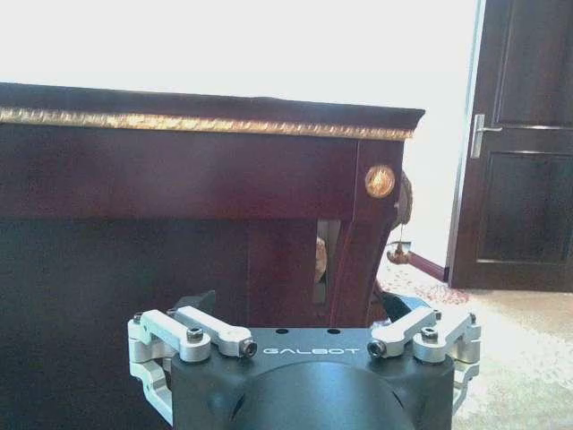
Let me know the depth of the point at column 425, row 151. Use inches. ~91.5 inches
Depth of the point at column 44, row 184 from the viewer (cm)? ~41.4 centimeters
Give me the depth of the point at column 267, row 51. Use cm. ~159.0 centimeters
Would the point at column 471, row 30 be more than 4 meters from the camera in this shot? no
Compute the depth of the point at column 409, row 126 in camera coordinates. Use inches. ~18.9 inches
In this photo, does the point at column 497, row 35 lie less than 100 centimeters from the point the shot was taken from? no
